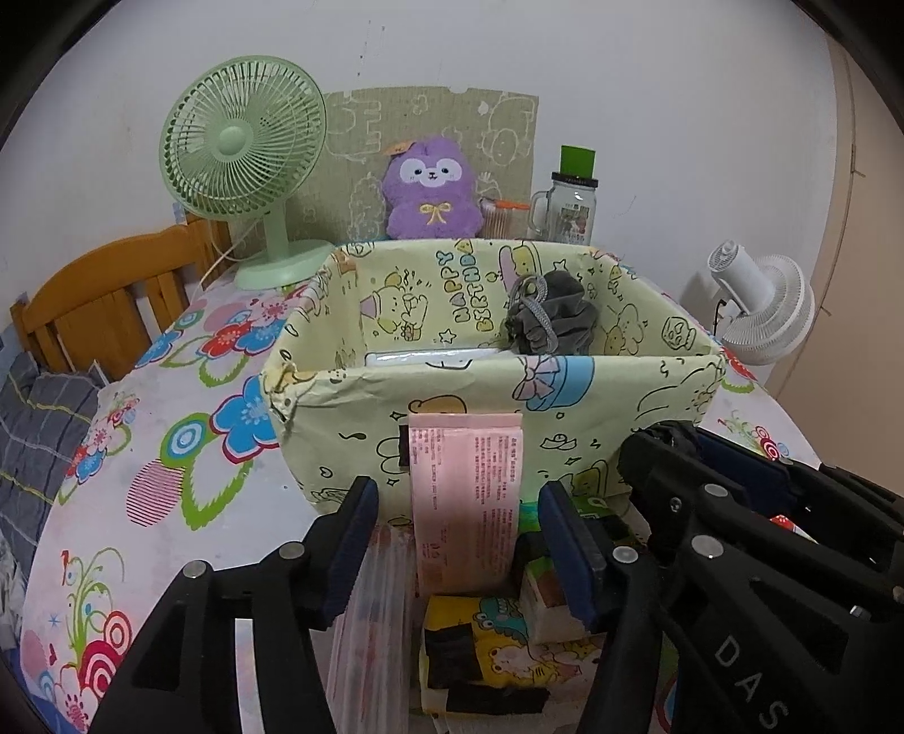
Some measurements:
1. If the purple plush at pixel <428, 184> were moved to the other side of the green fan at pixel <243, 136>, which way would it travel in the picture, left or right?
left
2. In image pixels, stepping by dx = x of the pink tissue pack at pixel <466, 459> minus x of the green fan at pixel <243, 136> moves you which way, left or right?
right
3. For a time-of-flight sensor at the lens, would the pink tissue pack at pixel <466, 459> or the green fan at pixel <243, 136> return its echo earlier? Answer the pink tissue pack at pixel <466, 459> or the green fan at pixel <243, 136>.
the pink tissue pack
